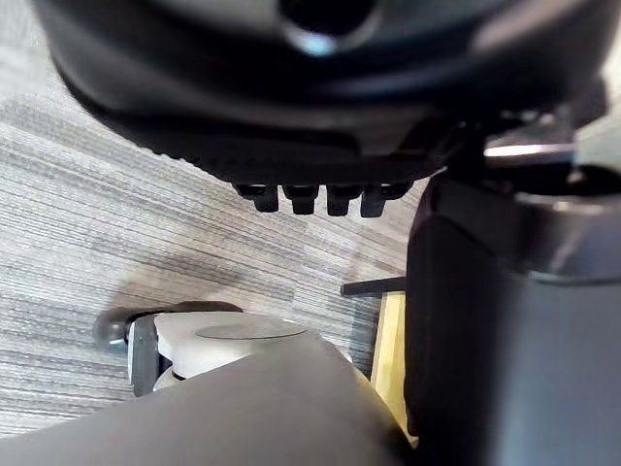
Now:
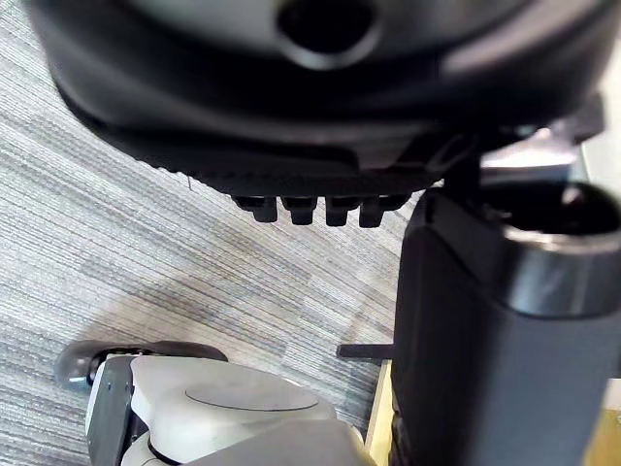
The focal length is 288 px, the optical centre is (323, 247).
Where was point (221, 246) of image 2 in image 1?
[217, 207]
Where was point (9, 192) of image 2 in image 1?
[5, 183]
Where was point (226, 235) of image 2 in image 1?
[220, 195]
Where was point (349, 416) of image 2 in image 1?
[357, 343]
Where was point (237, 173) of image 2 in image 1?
on the gripper
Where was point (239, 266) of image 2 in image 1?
[237, 224]
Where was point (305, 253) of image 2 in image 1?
hidden
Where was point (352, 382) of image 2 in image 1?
[357, 315]
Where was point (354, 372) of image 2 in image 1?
[358, 306]
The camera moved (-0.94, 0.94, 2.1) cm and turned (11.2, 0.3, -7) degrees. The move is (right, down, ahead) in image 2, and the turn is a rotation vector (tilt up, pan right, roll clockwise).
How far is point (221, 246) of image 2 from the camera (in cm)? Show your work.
Match in image 1: (217, 207)
Lens distortion: small
Corrected for the turn = (217, 207) rotated by (-11.2, -0.3, 7) degrees = (219, 251)
Parallax in y = 251 - 246 = 5 px, too small to triangulate
Depth ≈ 44.6 cm
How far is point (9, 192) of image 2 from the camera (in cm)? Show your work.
Match in image 1: (5, 183)
Lens distortion: too large to triangulate
Depth ≈ 34.3 cm
